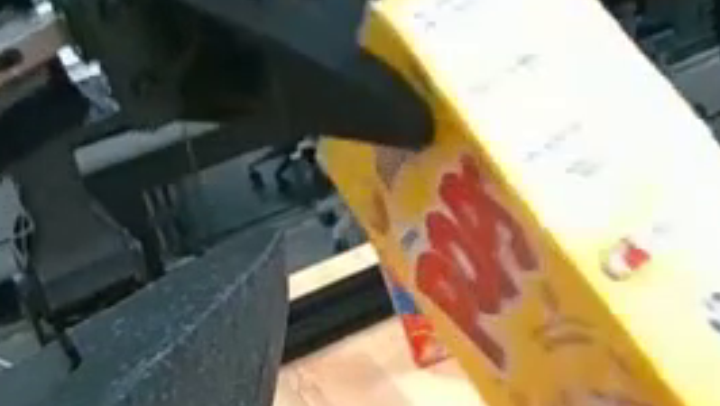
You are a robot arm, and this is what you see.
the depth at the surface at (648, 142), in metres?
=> 0.171
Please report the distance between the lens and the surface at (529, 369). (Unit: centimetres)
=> 18.8
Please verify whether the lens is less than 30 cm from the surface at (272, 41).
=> yes
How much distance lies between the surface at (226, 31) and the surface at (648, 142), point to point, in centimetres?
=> 9.0
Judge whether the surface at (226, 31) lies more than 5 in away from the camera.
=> yes
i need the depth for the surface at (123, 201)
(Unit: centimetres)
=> 116.3
